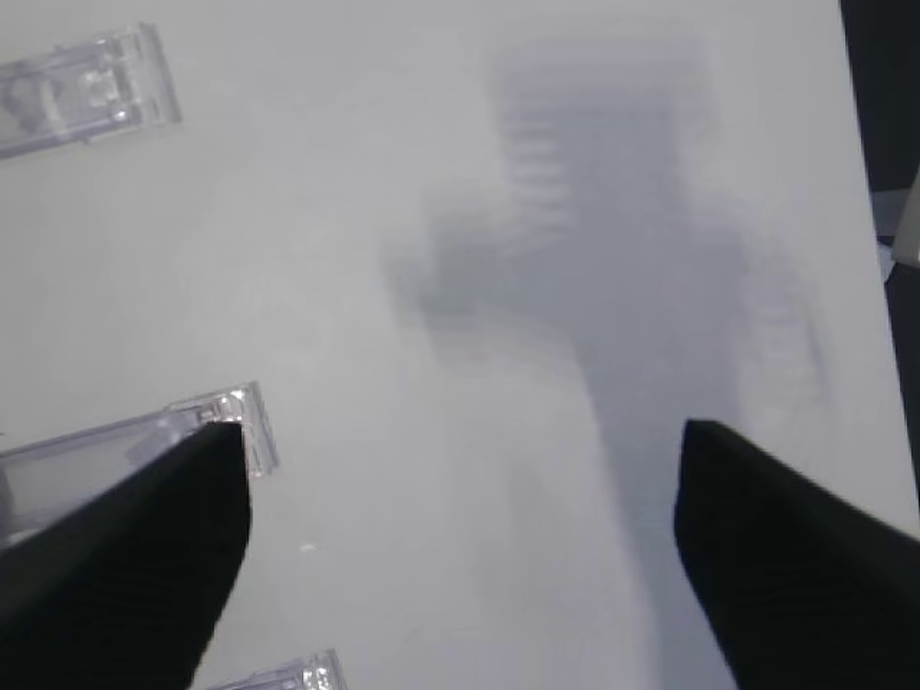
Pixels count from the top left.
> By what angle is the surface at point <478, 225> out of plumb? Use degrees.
Approx. 90°
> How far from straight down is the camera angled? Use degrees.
Approx. 10°
